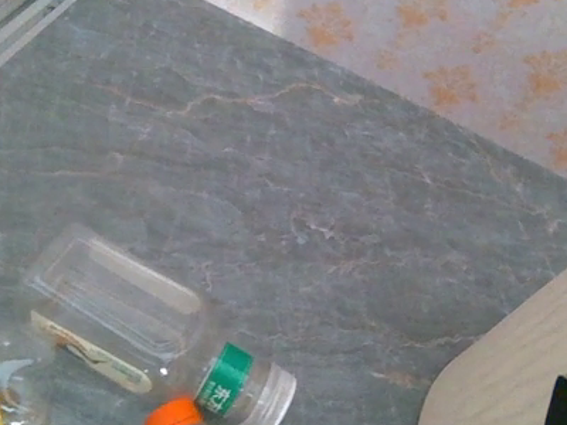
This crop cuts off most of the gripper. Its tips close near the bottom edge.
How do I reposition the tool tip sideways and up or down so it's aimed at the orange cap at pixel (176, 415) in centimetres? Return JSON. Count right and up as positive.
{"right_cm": -5.1, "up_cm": -16.5}

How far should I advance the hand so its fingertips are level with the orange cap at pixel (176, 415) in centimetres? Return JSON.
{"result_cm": 14.9}

